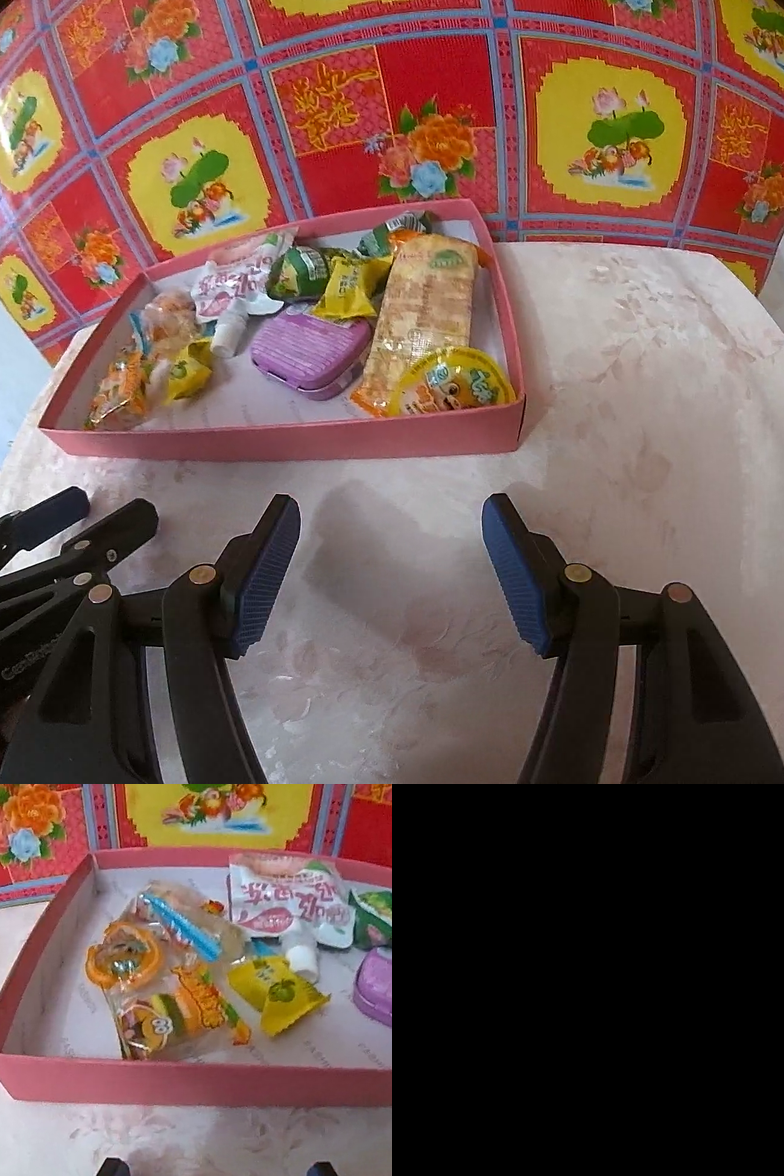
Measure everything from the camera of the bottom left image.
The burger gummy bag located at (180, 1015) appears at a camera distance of 0.139 meters.
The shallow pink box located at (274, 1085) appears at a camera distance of 0.119 meters.
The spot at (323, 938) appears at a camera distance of 0.194 meters.
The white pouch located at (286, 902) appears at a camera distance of 0.193 meters.
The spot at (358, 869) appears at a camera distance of 0.239 meters.
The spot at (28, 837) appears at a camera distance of 0.227 meters.
